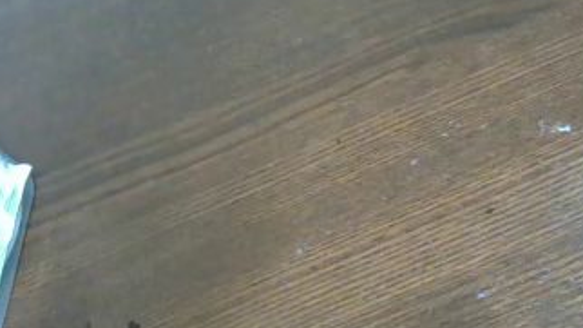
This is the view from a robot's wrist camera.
**Question:** Looking from the camera, how much further away is pixel [444, 26] than pixel [410, 221]?
(A) 4.7 centimeters (B) 2.2 centimeters
**Answer:** (A)

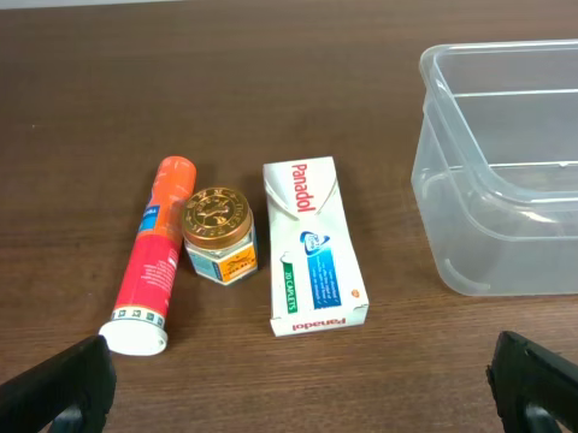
**Question:** Looking from the camera, how much further away is pixel [53, 205] than pixel [571, 385]?
(A) 24.0 centimeters (B) 13.2 centimeters
**Answer:** (A)

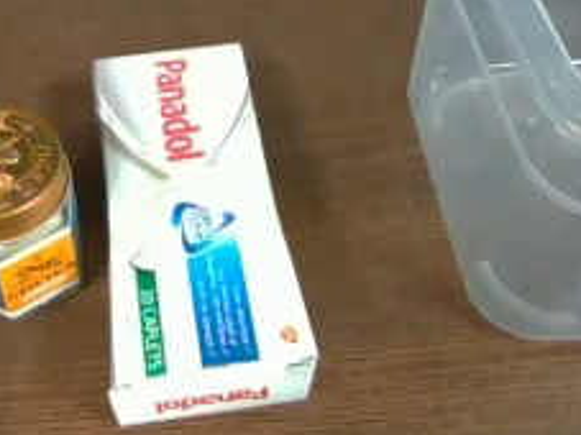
**Question:** Looking from the camera, how much further away is pixel [262, 29] than pixel [113, 98]?
(A) 7.2 centimeters (B) 4.0 centimeters
**Answer:** (A)

